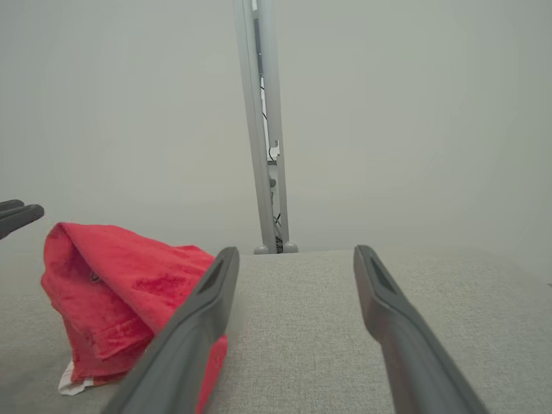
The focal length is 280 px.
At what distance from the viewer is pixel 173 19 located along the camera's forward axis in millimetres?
580

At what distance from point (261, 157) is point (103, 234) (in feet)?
1.596

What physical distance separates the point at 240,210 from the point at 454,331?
53.5cm

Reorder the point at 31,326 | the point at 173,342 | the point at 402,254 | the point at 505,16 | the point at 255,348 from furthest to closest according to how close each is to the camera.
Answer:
1. the point at 505,16
2. the point at 402,254
3. the point at 31,326
4. the point at 255,348
5. the point at 173,342

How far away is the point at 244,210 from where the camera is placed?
70.7 cm

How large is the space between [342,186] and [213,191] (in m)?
0.309

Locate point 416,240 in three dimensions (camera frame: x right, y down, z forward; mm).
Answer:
(360, 84, 706)

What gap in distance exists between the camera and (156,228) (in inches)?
28.55

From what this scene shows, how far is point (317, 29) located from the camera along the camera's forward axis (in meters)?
0.576

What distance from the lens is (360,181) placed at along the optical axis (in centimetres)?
67.0

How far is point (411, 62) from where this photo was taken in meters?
0.578

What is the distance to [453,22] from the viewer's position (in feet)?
1.798

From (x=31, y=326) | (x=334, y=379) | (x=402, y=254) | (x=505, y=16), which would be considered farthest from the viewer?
(x=505, y=16)

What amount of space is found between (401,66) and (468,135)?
0.217m

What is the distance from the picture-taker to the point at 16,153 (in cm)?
67.2

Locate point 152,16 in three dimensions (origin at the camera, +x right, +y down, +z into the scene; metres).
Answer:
(-0.236, -0.365, 0.579)

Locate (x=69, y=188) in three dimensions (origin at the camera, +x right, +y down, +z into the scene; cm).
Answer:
(-48.8, -4.3, 69.6)

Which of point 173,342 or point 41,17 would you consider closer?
point 173,342

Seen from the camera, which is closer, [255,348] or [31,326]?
[255,348]

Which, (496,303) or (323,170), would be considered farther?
(323,170)

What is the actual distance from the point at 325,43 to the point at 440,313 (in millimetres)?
536

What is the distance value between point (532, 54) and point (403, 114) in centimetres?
27.5

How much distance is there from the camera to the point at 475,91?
0.584 meters
